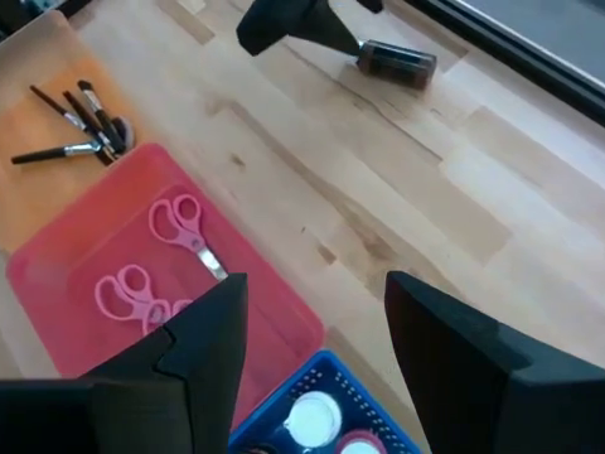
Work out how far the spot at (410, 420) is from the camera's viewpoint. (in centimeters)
About 33.6 cm from the camera.

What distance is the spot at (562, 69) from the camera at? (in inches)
About 16.0 in.

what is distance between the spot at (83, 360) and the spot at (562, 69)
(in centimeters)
Best guess: 54.7 cm.

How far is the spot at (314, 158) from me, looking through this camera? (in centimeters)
Approximately 43.2 cm.

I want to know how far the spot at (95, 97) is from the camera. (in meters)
Close to 0.492 m.

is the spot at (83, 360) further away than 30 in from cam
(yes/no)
no

